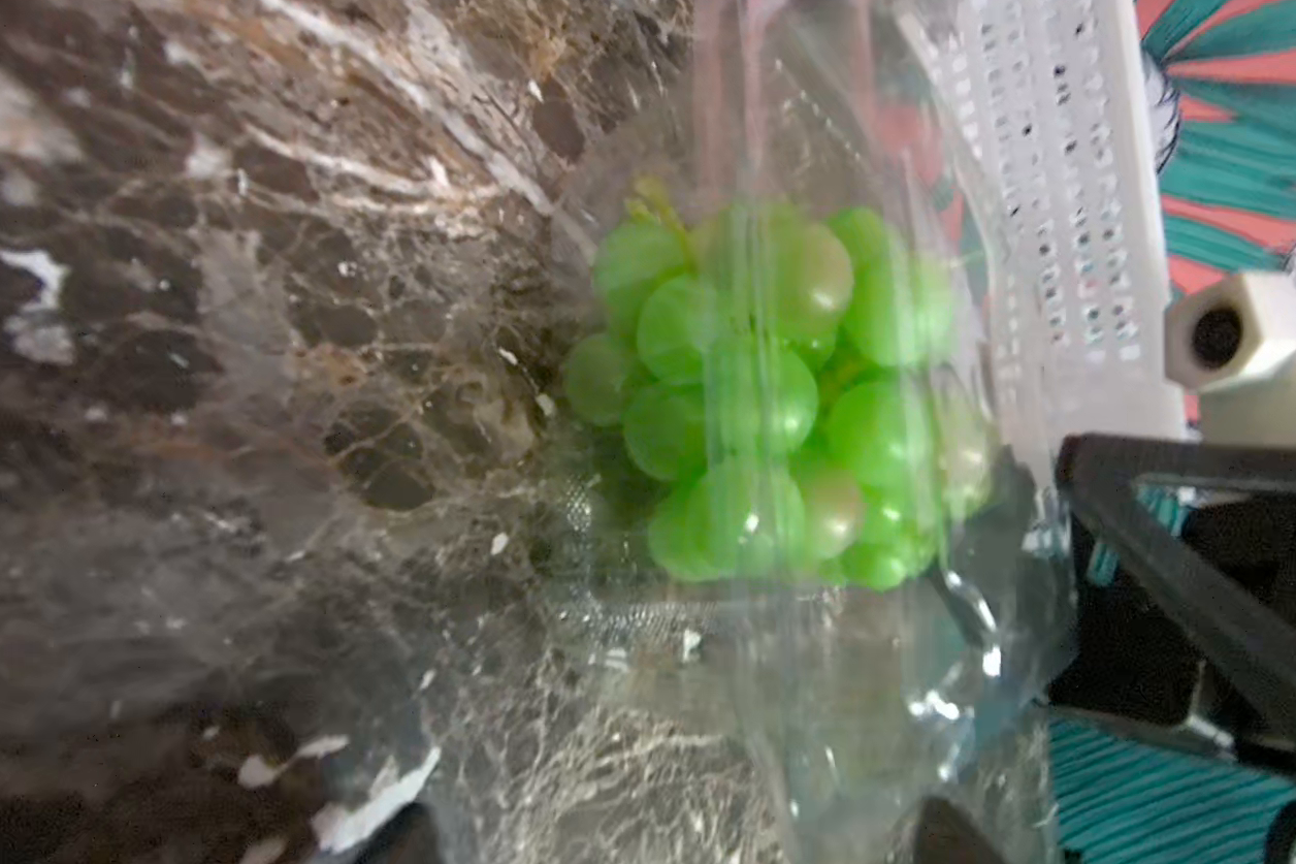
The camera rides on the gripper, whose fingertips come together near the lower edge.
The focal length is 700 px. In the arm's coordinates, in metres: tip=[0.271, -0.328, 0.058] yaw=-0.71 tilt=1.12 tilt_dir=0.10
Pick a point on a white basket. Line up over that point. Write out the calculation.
White basket: pixel (1039, 76)
Going straight down, the gripper lands at: (470, 795)
Error right in the picture ≈ 0.239 m
Error up in the picture ≈ 0.258 m
Picture right, in the arm's axes = (cos(yaw), sin(yaw)) = (cos(-0.71), sin(-0.71)) = (0.758, -0.652)
Picture up, in the arm's axes = (-sin(yaw), cos(yaw)) = (0.652, 0.758)
Move = error right × picture right + error up × picture up = 0.239 × (0.758, -0.652) + 0.258 × (0.652, 0.758) = (0.349, 0.040) m
Target = tip + move = (0.271, -0.328) + (0.349, 0.040) = (0.620, -0.288) m
Distance to move = √(0.349² + 0.040²) = 0.351 m
Lined up already (within 0.02 m)? 0.351 ≥ 0.02, so no
